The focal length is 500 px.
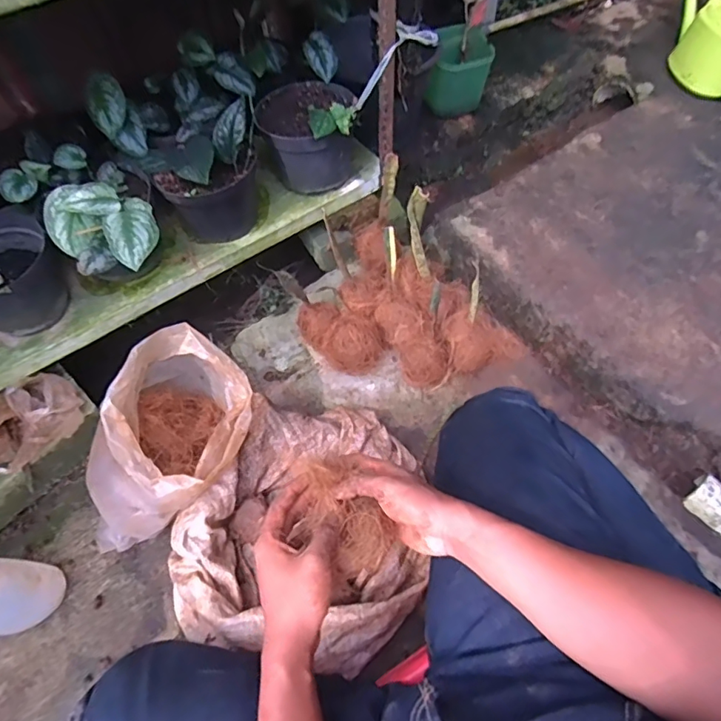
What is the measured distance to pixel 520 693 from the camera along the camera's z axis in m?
0.40

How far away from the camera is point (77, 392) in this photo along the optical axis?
0.82m

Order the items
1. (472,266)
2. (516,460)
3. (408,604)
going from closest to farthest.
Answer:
(516,460)
(408,604)
(472,266)

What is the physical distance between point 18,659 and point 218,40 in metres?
1.10

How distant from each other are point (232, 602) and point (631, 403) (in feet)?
2.51

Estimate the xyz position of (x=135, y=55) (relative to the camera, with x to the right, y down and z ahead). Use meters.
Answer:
(-0.424, -0.576, 0.949)

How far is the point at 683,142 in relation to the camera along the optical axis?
1.20 meters

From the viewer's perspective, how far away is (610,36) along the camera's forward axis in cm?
144.3

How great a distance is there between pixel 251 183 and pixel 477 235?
491 mm

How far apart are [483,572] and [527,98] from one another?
1335 mm

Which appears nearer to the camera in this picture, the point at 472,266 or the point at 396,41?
the point at 396,41

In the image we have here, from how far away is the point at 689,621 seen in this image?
0.36m

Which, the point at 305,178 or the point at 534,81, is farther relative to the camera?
the point at 534,81

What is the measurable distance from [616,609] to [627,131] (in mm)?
1223

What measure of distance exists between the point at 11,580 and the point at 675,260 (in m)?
1.32

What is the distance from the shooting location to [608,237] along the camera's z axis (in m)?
1.12

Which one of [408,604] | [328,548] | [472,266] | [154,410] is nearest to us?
[328,548]

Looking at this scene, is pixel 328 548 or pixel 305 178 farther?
pixel 305 178

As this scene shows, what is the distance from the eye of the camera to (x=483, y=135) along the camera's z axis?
4.442 ft

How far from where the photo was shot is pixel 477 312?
887mm

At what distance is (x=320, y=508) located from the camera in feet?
1.71

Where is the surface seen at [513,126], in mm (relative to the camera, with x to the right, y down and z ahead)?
(430, -656, 1415)

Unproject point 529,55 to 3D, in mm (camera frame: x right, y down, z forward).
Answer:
(475, -856, 1414)
